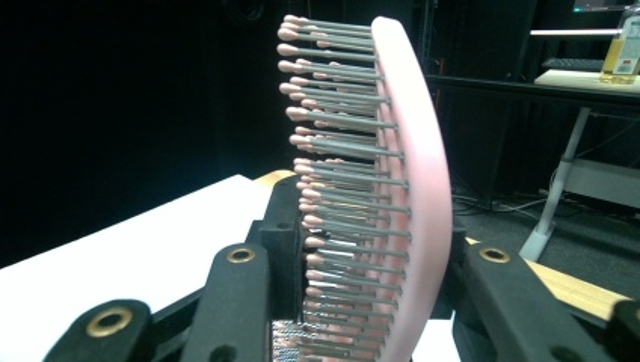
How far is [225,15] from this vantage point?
1.163 m

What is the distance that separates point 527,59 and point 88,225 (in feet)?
5.573

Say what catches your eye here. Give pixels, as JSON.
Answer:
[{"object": "pink hairbrush", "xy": [393, 187]}]

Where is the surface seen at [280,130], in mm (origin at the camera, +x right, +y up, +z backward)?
(-180, 231, -1511)

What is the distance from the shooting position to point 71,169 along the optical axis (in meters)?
0.951

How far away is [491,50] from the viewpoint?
1440 millimetres

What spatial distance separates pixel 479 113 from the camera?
5.196 feet

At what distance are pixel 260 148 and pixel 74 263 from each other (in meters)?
1.120

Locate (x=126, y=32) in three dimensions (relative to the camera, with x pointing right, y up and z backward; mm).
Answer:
(-564, 434, -952)

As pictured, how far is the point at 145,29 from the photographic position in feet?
3.246

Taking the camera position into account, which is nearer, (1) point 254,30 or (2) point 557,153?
(1) point 254,30

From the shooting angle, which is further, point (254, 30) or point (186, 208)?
point (254, 30)

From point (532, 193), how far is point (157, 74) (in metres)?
1.849

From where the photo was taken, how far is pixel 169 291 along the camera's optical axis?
1.075ft

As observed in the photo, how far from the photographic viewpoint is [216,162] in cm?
132.0

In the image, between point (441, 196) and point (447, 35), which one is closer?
point (441, 196)

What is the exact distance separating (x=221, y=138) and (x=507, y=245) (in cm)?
133.3

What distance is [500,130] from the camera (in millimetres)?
1431
